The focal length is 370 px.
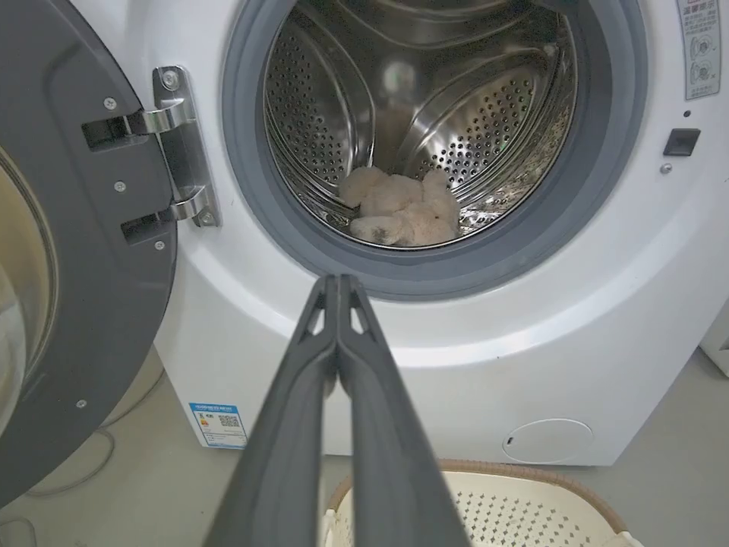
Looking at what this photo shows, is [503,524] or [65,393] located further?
[503,524]

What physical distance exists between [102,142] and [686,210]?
0.478 meters

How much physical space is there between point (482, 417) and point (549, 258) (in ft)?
0.749

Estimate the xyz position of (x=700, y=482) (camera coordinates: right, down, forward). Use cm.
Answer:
(49.1, 30.5, 54.7)

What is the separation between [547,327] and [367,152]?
438 mm

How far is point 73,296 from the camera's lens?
0.873ft

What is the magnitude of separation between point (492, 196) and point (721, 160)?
15.04 inches

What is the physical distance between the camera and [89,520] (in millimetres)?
501

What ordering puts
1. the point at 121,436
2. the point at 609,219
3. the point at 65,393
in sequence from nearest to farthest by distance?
the point at 65,393 < the point at 609,219 < the point at 121,436

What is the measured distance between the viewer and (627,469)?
0.565m

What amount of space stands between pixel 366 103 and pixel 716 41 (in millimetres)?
486

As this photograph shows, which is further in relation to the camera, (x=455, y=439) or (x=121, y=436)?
(x=121, y=436)

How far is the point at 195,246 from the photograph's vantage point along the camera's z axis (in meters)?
0.365

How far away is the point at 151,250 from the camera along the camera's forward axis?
29.5 centimetres

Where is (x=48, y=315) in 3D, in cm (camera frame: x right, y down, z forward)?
(-23.3, 3.1, 25.7)

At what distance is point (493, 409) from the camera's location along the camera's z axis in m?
0.470

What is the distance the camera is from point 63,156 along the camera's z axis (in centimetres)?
22.9

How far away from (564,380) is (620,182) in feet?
0.749

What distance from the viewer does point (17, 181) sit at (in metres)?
0.218

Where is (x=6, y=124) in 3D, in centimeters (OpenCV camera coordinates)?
(-21.6, -9.0, 20.2)

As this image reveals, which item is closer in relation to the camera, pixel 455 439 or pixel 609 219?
pixel 609 219

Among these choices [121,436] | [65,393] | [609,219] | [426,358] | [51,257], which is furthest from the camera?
[121,436]

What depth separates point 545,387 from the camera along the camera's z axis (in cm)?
44.1
